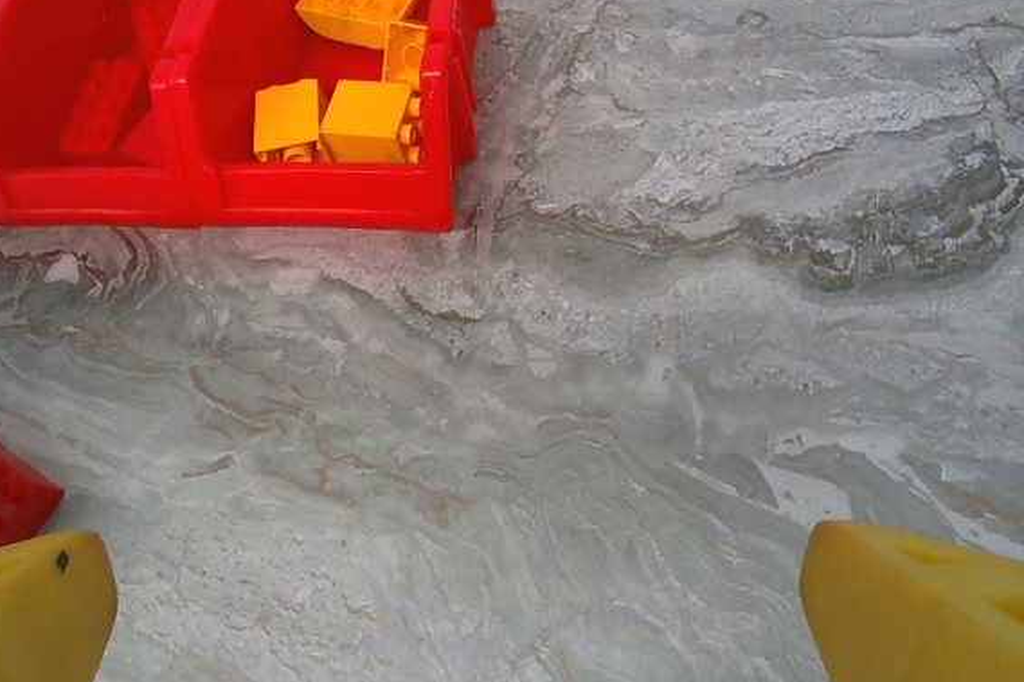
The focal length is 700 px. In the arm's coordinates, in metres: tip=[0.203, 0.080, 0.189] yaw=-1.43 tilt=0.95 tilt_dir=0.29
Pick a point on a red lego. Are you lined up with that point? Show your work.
Red lego: at (2, 497)
Where the gripper would land if it went straight down: (564, 629)
Gap right in the image ≈ -0.228 m
Gap up in the image ≈ 0.054 m
Image right, in the arm's axes = (cos(yaw), sin(yaw)) = (cos(-1.43), sin(-1.43)) = (0.140, -0.990)
Image up, in the arm's axes = (-sin(yaw), cos(yaw)) = (0.990, 0.140)
Move = gap right × image right + gap up × image up = -0.228 × (0.140, -0.990) + 0.054 × (0.990, 0.140) = (0.022, 0.233) m
Goal = tip + move = (0.203, 0.080) + (0.022, 0.233) = (0.225, 0.313) m
Length of the move = √(0.022² + 0.233²) = 0.234 m
Lined up (within 0.02 m)? 0.234 ≥ 0.02, so no
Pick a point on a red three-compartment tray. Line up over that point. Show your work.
Red three-compartment tray: at (143, 6)
Where the gripper would land if it went straight down: (564, 629)
Gap right in the image ≈ -0.216 m
Gap up in the image ≈ 0.339 m
Image right, in the arm's axes = (cos(yaw), sin(yaw)) = (cos(-1.43), sin(-1.43)) = (0.140, -0.990)
Image up, in the arm's axes = (-sin(yaw), cos(yaw)) = (0.990, 0.140)
Move = gap right × image right + gap up × image up = -0.216 × (0.140, -0.990) + 0.339 × (0.990, 0.140) = (0.305, 0.261) m
Goal = tip + move = (0.203, 0.080) + (0.305, 0.261) = (0.508, 0.341) m
Length of the move = √(0.305² + 0.261²) = 0.401 m
Lined up before the move (within 0.02 m)? 0.401 ≥ 0.02, so no
